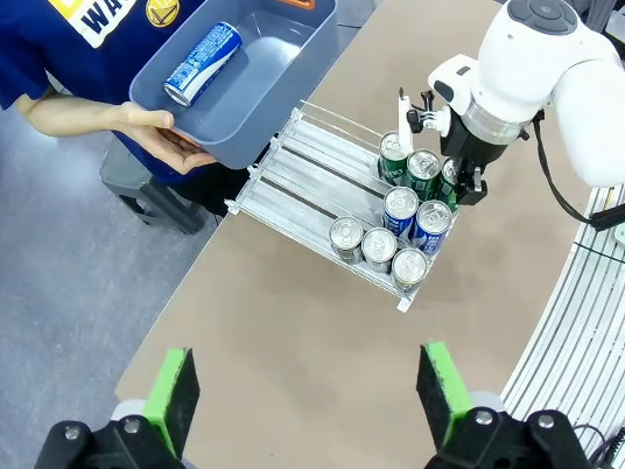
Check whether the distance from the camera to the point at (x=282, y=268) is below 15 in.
No.
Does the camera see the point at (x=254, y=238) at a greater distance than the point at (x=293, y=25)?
Yes.
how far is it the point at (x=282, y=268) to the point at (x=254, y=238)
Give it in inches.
3.1 in.
